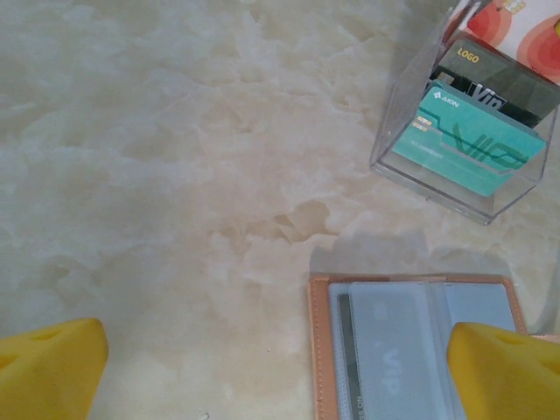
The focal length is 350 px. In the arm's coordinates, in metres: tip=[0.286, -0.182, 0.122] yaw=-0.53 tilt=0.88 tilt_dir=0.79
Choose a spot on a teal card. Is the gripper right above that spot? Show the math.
Teal card: pixel (469, 143)
Where the gripper would land: (220, 346)
Error right in the image ≈ 0.161 m
Error up in the image ≈ 0.134 m
Image right, in the arm's axes = (cos(yaw), sin(yaw)) = (cos(-0.53), sin(-0.53)) = (0.863, -0.506)
Image up, in the arm's axes = (-sin(yaw), cos(yaw)) = (0.506, 0.863)
Move = error right · image right + error up · image up = 0.161 · (0.863, -0.506) + 0.134 · (0.506, 0.863) = (0.207, 0.034) m
Goal = tip + move = (0.286, -0.182) + (0.207, 0.034) = (0.493, -0.148) m
Distance to move = √(0.207² + 0.034²) = 0.210 m
Lined up (within 0.02 m)? 0.210 ≥ 0.02, so no
